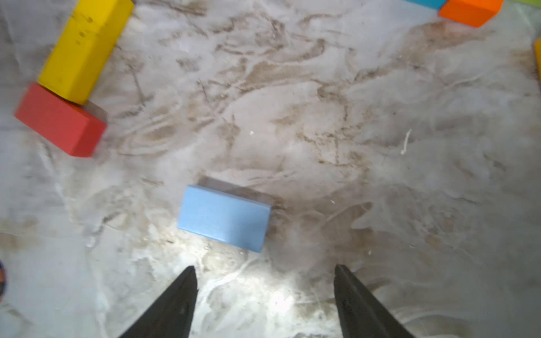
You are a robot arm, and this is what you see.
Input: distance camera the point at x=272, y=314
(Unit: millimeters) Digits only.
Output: 135
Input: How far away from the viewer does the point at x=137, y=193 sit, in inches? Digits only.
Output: 6
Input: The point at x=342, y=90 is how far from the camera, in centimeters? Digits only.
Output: 14
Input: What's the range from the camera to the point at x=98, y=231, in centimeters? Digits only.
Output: 15
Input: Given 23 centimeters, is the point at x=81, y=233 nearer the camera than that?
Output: yep
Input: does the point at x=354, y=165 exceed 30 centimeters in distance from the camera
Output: nope
